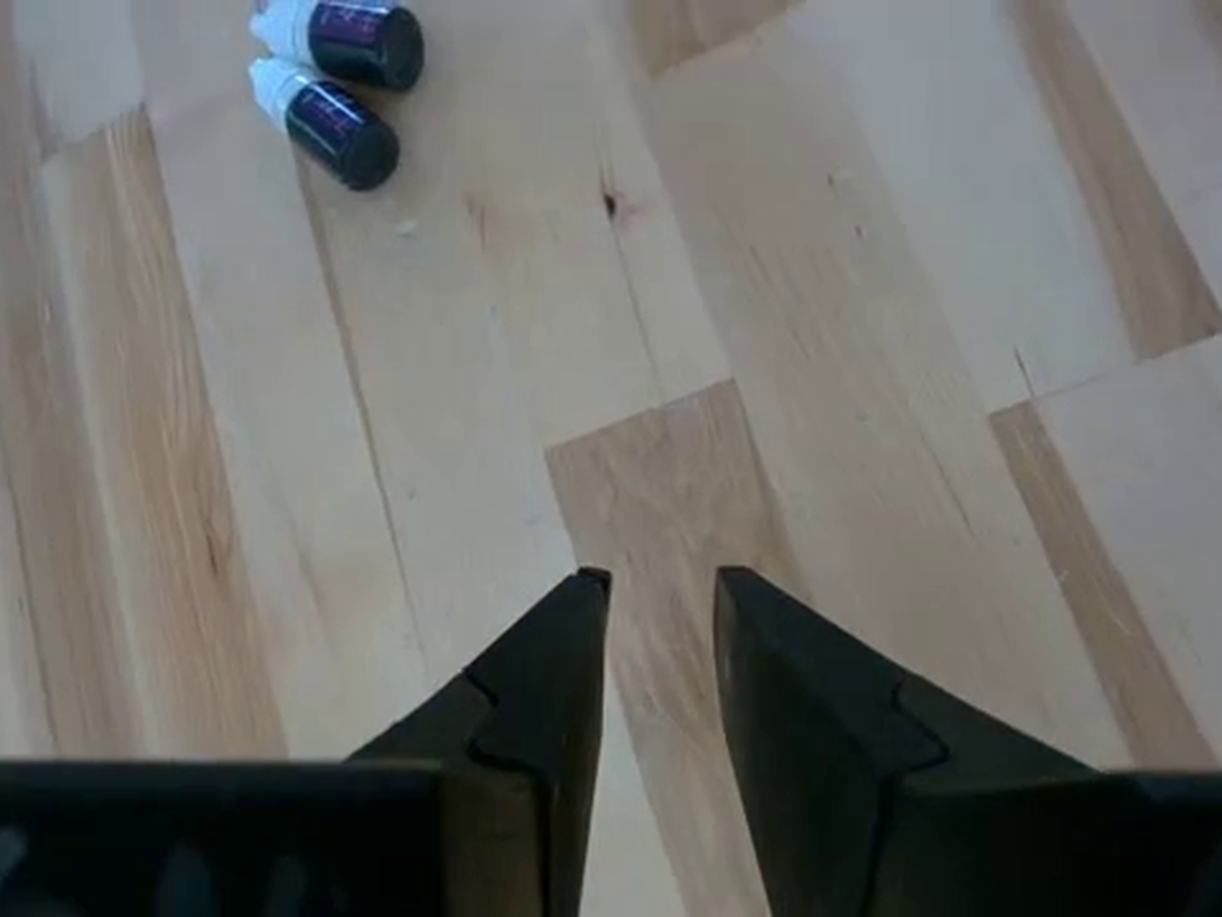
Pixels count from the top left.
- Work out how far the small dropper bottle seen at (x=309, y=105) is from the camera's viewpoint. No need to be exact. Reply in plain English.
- The small dropper bottle seen at (x=309, y=105) sits 20 centimetres from the camera.
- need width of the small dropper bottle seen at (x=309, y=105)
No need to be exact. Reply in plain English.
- Edge to edge, the small dropper bottle seen at (x=309, y=105) spans 2 centimetres.
